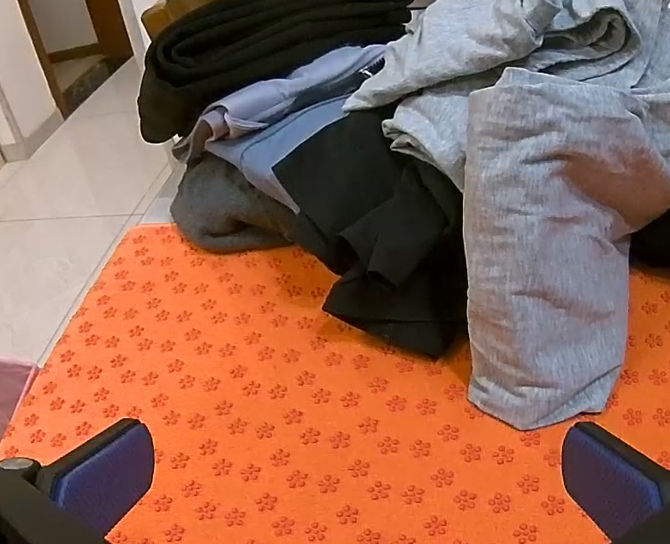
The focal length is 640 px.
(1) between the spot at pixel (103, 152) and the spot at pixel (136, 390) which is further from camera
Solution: In this photo, of the spot at pixel (103, 152) and the spot at pixel (136, 390), the more distant one is the spot at pixel (103, 152).
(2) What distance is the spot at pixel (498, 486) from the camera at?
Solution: Measured from the camera, the spot at pixel (498, 486) is 12.0 in away.
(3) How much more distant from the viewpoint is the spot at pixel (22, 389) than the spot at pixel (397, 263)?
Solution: The distance from the camera to the spot at pixel (22, 389) exceeds that to the spot at pixel (397, 263) by 10.4 in.
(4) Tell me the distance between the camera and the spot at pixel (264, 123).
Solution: The depth of the spot at pixel (264, 123) is 17.8 in.
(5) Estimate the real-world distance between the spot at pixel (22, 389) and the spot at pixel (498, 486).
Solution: The distance separating the spot at pixel (22, 389) and the spot at pixel (498, 486) is roughly 20.6 in.
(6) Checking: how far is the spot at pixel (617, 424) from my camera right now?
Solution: The estimated depth of the spot at pixel (617, 424) from the camera is 12.5 in.
